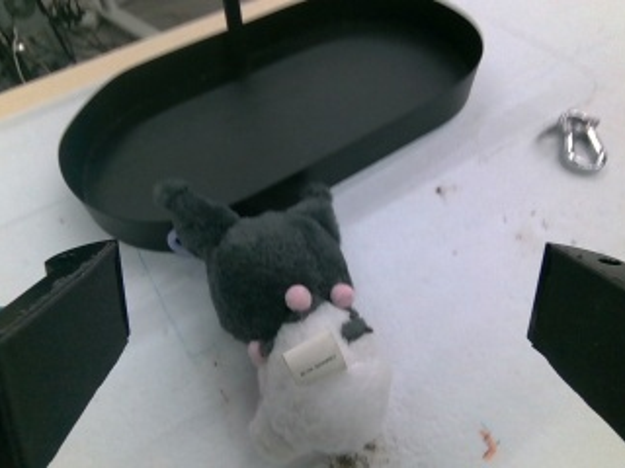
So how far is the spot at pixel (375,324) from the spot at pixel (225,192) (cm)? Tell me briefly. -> distance from the spot at pixel (375,324) to the spot at pixel (225,192) is roughly 12cm
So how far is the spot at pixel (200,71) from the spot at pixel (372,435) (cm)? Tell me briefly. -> distance from the spot at pixel (200,71) to the spot at pixel (372,435) is roughly 28cm
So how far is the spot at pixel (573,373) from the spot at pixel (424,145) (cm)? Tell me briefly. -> distance from the spot at pixel (573,373) to the spot at pixel (424,145) is roughly 21cm
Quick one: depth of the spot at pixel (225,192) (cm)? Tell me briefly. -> From where the picture was taken, the spot at pixel (225,192) is about 26cm away.
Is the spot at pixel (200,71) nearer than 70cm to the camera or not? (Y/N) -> Y
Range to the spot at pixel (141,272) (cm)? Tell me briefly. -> From the lens, the spot at pixel (141,272) is about 23cm away.
